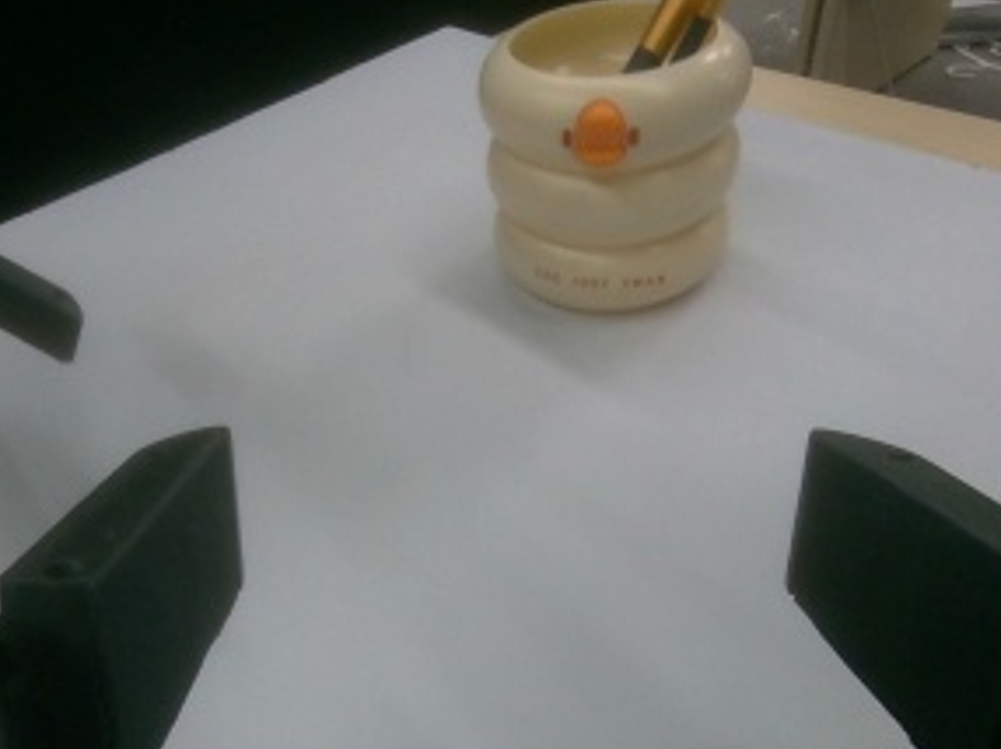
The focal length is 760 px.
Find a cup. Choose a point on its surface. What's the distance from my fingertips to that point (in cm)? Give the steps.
Where the fingertips would meet: pixel (503, 460), depth ≈ 11.2 cm
Cup: pixel (610, 162), depth ≈ 26.7 cm
Forward = object depth - fingertip depth = 26.7 - 11.2 = 15.5 cm
Right of the fingertips ≈ 5.0 cm
Down from the fingertips ≈ -9.5 cm
Straight-line distance = √(forward² + right² + down²) = √(15.5² + 5.0² + (-9.5)²) = 18.9 cm
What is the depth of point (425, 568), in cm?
24.9
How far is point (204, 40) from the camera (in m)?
0.651
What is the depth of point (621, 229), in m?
0.290
